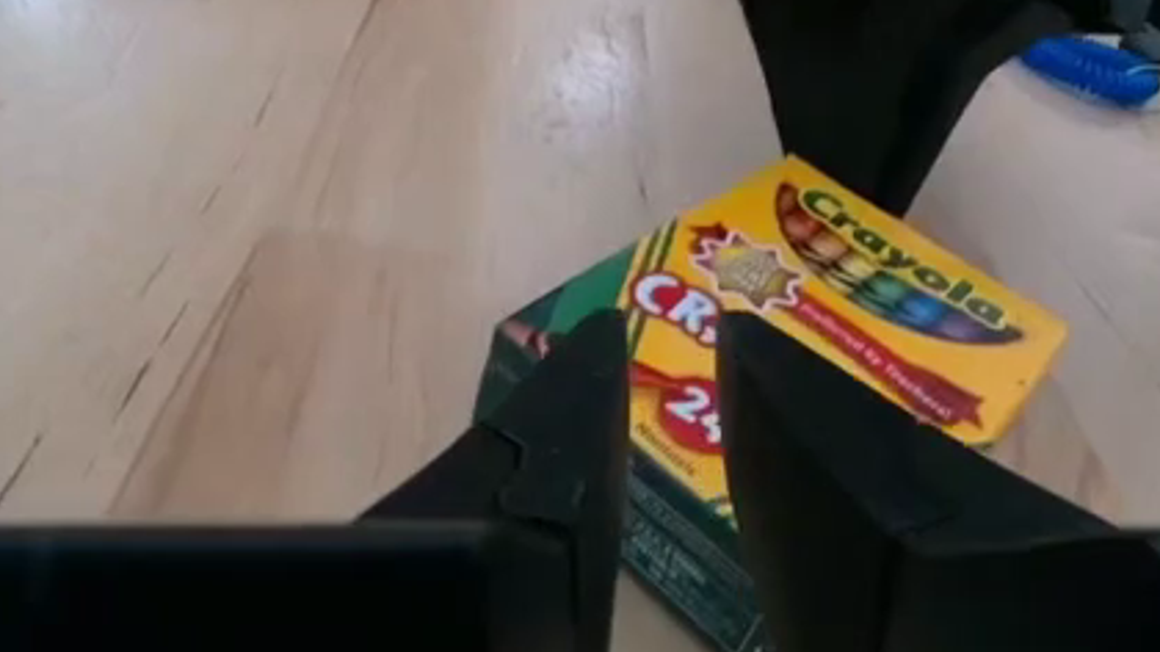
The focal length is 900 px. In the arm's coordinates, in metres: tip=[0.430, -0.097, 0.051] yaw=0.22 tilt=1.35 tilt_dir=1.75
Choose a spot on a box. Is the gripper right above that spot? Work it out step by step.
Box: at (788, 250)
Going straight down, the gripper lands at: (596, 630)
Gap right in the picture ≈ 0.036 m
Gap up in the picture ≈ 0.068 m
Picture right, in the arm's axes = (cos(yaw), sin(yaw)) = (cos(0.22), sin(0.22)) = (0.976, 0.218)
Picture up, in the arm's axes = (-sin(yaw), cos(yaw)) = (-0.218, 0.976)
Move = gap right × picture right + gap up × picture up = 0.036 × (0.976, 0.218) + 0.068 × (-0.218, 0.976) = (0.020, 0.074) m
Target = tip + move = (0.430, -0.097) + (0.020, 0.074) = (0.450, -0.023) m
Length of the move = √(0.020² + 0.074²) = 0.077 m
Lined up (within 0.02 m)? 0.077 ≥ 0.02, so no
